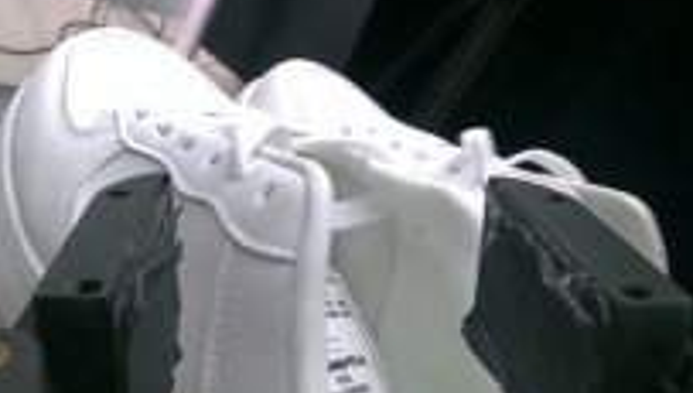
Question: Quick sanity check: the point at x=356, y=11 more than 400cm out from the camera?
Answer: No.

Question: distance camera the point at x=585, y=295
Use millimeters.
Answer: 84mm.

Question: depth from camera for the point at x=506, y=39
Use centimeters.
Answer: 147.9cm.

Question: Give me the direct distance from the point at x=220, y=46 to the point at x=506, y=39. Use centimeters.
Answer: 100.3cm.

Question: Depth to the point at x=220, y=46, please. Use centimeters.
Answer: 219.9cm.

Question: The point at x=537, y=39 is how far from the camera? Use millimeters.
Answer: 1507mm.

